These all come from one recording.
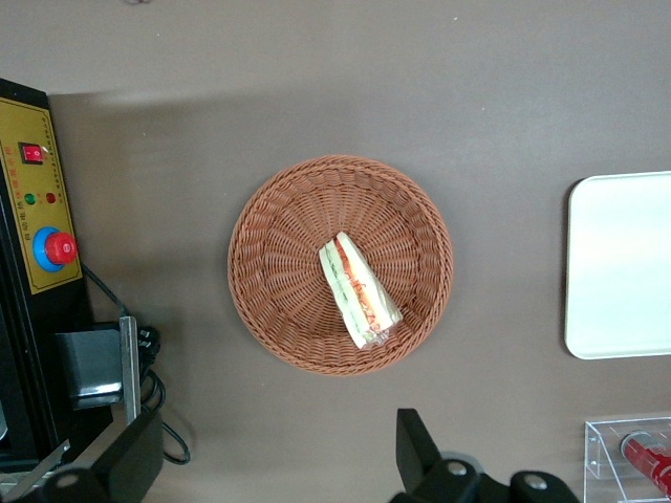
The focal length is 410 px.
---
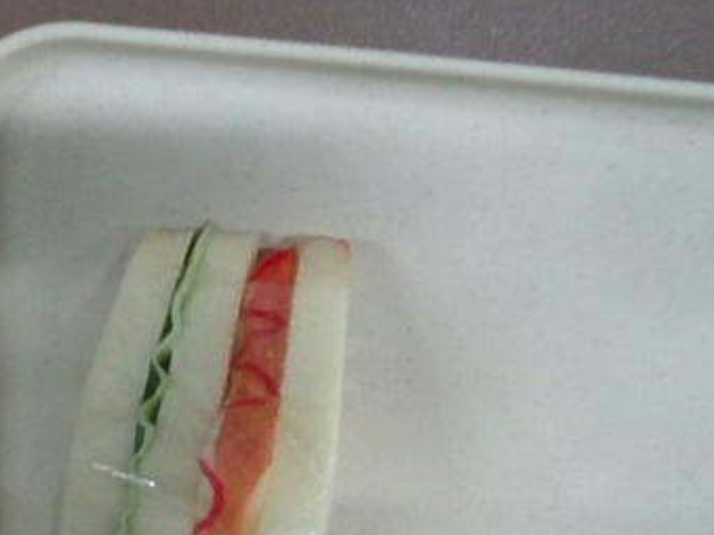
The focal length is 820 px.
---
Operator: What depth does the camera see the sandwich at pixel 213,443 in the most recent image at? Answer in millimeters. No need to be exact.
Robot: Approximately 134 mm.
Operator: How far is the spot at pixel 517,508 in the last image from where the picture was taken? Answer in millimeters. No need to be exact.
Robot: Approximately 210 mm.
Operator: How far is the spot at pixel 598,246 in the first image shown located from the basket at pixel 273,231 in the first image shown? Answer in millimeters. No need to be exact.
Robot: Approximately 459 mm.
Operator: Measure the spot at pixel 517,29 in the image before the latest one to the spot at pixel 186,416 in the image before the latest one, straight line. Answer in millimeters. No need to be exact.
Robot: Approximately 727 mm.
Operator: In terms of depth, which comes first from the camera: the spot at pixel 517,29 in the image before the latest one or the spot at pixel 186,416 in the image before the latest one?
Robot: The spot at pixel 517,29 in the image before the latest one.
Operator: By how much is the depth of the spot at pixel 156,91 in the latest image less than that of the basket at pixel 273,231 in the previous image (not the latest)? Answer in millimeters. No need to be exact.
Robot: 381 mm.
